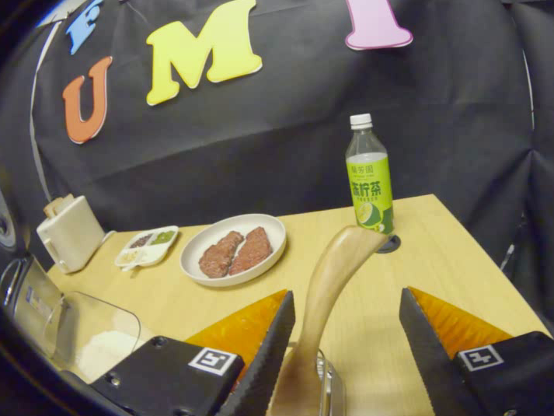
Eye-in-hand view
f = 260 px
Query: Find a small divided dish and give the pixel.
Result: (146, 246)
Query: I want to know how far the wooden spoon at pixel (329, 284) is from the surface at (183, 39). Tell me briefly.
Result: From the wooden spoon at pixel (329, 284) to the surface at (183, 39) it is 29.2 inches.
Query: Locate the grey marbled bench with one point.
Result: I'd need a view that shows the grey marbled bench, and this one doesn't.
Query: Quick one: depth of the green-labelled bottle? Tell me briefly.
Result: The green-labelled bottle sits 12.5 inches from the camera.
